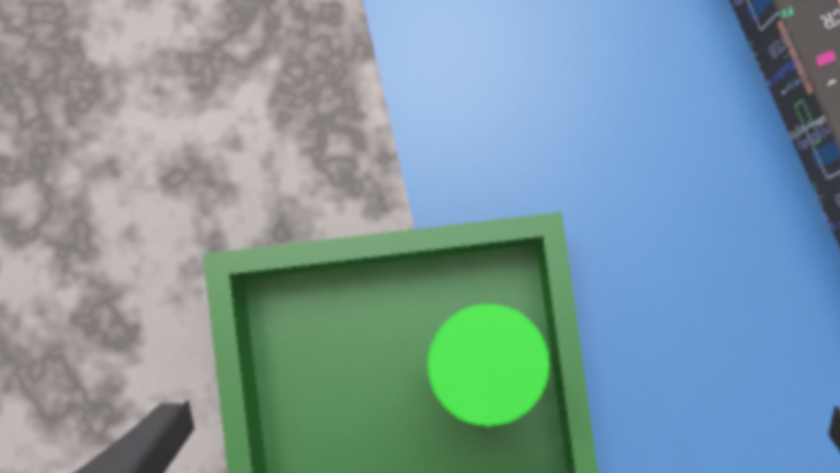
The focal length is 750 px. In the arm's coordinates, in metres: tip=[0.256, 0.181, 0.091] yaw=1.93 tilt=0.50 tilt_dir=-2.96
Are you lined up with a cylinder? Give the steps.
Cylinder: pixel (489, 366)
Where the gripper would land: (486, 398)
Offset right in the picture ≈ 0.001 m
Offset up in the picture ≈ 0.007 m
Picture right, in the arm's axes = (cos(yaw), sin(yaw)) = (cos(1.93), sin(1.93)) = (-0.352, 0.936)
Picture up, in the arm's axes = (-sin(yaw), cos(yaw)) = (-0.936, -0.352)
Move = offset right × picture right + offset up × picture up = 0.001 × (-0.352, 0.936) + 0.007 × (-0.936, -0.352) = (-0.007, -0.002) m
Goal = tip + move = (0.256, 0.181) + (-0.007, -0.002) = (0.249, 0.179) m
Distance to move = √((-0.007)² + (-0.002)²) = 0.007 m
Lined up (within 0.02 m)? 0.007 < 0.02, so yes
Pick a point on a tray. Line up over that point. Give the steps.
Tray: pixel (363, 389)
Where the gripper would land: (486, 398)
Offset right in the picture ≈ -0.035 m
Offset up in the picture ≈ -0.001 m
Picture right, in the arm's axes = (cos(yaw), sin(yaw)) = (cos(1.93), sin(1.93)) = (-0.352, 0.936)
Picture up, in the arm's axes = (-sin(yaw), cos(yaw)) = (-0.936, -0.352)
Move = offset right × picture right + offset up × picture up = -0.035 × (-0.352, 0.936) + (-0.001) × (-0.936, -0.352) = (0.013, -0.032) m
Goal = tip + move = (0.256, 0.181) + (0.013, -0.032) = (0.269, 0.149) m
Distance to move = √(0.013² + (-0.032)²) = 0.035 m
Lined up to begin with (within 0.02 m)? 0.035 ≥ 0.02, so no
